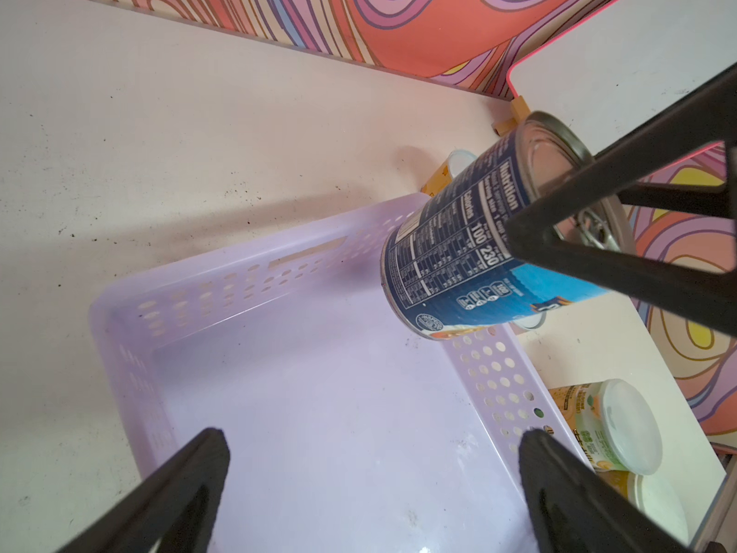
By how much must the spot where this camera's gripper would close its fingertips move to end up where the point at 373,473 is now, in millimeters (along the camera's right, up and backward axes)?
(3, -99, -155)

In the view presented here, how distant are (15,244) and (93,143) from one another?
95 millimetres

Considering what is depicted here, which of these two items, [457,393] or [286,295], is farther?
[457,393]

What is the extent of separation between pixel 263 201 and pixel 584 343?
46.1cm

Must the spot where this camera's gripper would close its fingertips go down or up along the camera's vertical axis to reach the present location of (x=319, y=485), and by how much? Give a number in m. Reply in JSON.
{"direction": "down", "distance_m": 0.096}

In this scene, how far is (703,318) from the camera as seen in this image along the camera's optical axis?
9.0 centimetres

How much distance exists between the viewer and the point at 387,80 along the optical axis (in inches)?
18.69

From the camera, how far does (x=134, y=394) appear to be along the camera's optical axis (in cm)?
14.8

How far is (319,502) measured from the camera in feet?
0.748

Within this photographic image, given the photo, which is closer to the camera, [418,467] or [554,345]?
[418,467]

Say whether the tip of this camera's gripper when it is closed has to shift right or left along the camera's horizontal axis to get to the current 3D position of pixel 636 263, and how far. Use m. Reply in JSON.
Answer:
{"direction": "right", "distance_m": 0.088}

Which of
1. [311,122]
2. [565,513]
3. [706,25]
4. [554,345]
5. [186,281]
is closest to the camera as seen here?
[565,513]

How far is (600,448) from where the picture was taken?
279 millimetres

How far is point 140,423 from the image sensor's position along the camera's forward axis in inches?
5.57

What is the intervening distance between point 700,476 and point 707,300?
582mm

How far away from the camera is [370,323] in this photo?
11.78 inches

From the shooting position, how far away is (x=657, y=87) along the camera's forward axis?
0.456 m

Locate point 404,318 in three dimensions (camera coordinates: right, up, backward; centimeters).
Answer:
(2.3, -2.5, -19.9)

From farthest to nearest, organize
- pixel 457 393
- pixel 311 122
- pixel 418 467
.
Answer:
pixel 311 122 > pixel 457 393 > pixel 418 467

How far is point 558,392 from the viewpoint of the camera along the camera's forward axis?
333 millimetres

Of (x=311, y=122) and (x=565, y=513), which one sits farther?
(x=311, y=122)

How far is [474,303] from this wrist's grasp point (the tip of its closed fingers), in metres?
0.091

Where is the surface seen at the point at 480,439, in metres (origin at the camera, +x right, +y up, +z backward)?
(0.110, -0.149, -0.304)

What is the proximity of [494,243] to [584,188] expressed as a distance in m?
0.041

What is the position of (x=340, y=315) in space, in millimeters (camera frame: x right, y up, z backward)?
(-26, -34, -290)

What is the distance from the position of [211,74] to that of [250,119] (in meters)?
0.063

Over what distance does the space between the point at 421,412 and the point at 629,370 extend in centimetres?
38.8
